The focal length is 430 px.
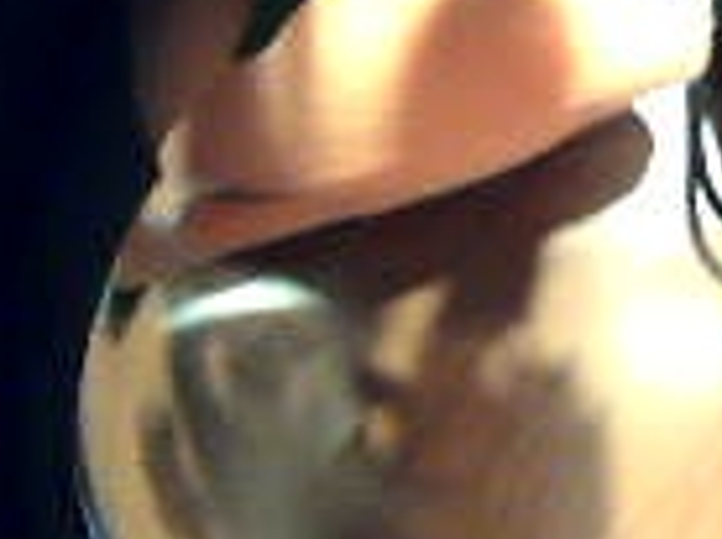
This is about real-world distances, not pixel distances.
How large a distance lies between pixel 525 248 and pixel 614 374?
4.1cm

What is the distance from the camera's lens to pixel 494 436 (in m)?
0.11

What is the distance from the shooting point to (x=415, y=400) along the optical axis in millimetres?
123

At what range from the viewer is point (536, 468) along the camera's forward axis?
10.2 cm

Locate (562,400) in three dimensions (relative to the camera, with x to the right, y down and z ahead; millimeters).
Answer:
(50, 34, 99)

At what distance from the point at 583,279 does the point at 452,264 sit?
3.7 centimetres

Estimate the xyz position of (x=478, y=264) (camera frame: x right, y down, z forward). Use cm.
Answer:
(3.2, -0.1, 11.7)

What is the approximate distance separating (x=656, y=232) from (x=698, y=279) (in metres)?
0.02

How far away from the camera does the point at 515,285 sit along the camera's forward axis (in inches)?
4.34

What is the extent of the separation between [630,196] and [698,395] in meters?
0.06

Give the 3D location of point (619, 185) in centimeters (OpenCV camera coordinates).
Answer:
(6.5, -2.4, 9.9)

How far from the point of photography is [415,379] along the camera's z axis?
0.12m

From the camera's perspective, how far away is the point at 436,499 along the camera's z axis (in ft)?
0.39

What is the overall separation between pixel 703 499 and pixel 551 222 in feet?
0.29

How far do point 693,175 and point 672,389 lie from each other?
2.35 inches

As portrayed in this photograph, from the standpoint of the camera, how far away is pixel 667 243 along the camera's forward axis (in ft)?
0.30

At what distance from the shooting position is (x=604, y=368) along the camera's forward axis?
9.3cm

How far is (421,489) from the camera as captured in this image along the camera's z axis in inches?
4.75
